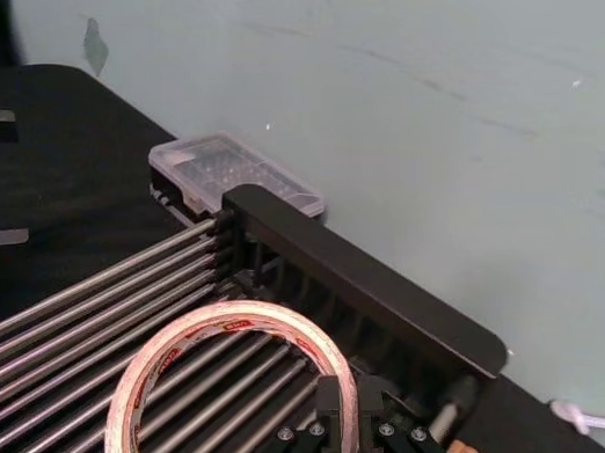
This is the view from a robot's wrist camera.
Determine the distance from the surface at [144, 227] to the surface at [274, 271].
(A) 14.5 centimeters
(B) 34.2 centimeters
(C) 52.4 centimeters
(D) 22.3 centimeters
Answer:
A
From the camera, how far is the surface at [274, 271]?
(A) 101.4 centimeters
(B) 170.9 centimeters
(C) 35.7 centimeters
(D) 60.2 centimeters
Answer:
C
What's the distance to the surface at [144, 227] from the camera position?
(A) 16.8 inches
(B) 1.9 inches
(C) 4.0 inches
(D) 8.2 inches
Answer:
A
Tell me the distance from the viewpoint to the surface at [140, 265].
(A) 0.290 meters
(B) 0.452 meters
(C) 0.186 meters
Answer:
A
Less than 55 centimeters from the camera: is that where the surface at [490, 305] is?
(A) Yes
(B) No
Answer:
A
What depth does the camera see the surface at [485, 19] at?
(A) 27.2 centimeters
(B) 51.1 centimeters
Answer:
A
